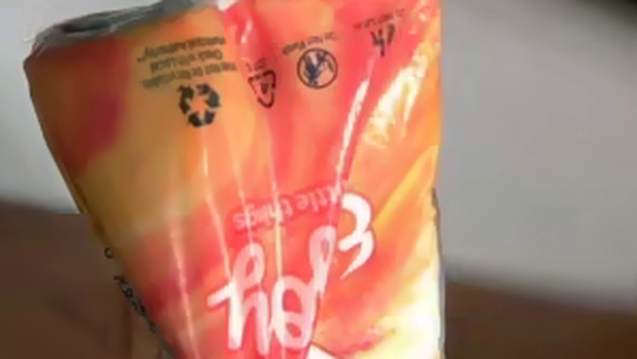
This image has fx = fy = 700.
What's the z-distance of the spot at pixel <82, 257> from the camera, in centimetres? 63.0 cm.
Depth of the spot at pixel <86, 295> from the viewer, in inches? 24.1 in.
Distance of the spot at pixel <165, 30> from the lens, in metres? 0.075 m.
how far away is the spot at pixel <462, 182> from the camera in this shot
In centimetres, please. 76.9 cm.
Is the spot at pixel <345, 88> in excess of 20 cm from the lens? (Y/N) N.
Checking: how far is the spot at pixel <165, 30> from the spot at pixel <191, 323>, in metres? 0.032 m.
